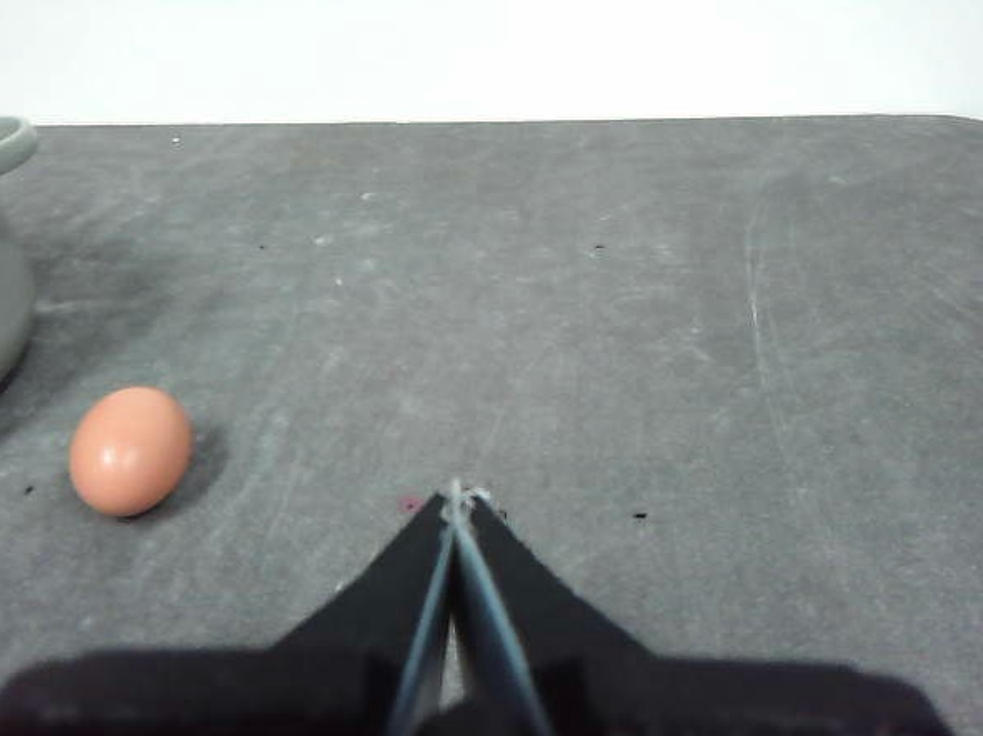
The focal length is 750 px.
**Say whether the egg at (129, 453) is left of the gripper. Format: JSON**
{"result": true}

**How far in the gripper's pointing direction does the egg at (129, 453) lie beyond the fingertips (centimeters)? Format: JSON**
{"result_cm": 13.2}

